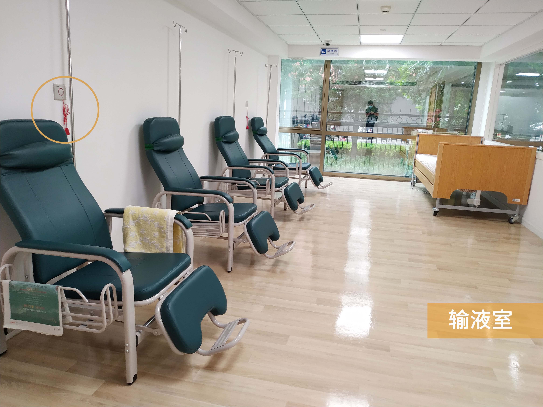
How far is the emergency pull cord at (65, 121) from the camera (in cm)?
215.7
